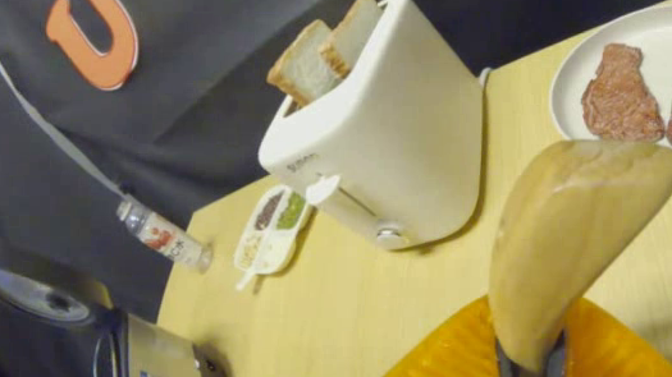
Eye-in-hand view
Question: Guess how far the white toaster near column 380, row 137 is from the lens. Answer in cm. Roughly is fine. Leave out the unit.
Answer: 28

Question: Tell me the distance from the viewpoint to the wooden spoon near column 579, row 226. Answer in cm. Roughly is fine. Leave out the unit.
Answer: 7

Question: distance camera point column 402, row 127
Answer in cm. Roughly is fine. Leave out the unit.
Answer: 29

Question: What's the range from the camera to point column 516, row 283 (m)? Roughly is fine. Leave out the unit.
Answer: 0.09

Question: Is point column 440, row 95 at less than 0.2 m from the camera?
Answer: no

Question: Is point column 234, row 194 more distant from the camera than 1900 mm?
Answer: no

